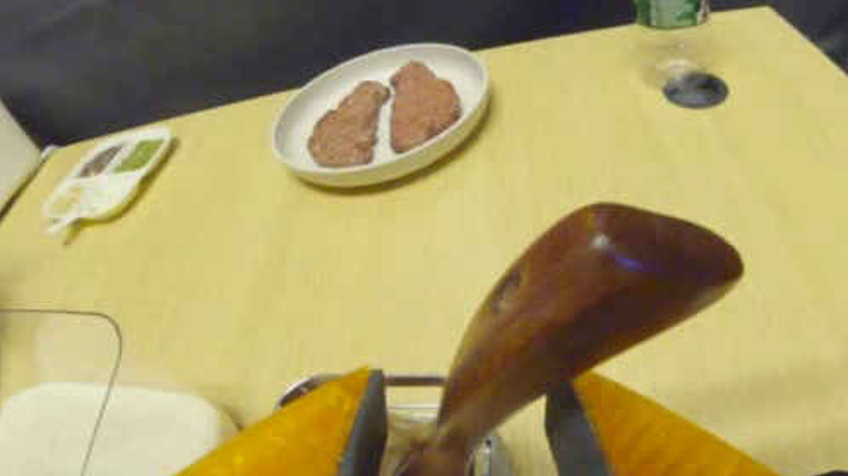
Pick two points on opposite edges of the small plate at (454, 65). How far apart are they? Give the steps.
Physical size ≈ 20.4 cm
Opposite edges: (277, 153), (486, 79)
Apparent size = √((486 − 277)² + (153 − 79)²) = 222 px
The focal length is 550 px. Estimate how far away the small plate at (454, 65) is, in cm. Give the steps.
Distance from the camera = focal length × physical size ÷ apparent size = 550 × 20.4 ÷ 222 = 50.5 cm
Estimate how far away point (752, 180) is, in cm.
32.1
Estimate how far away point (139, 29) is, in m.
0.665
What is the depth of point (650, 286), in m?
0.077
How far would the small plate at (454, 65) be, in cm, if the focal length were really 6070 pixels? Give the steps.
Distance from the camera = focal length × physical size ÷ apparent size = 6070 × 20.4 ÷ 222 = 557.8 cm
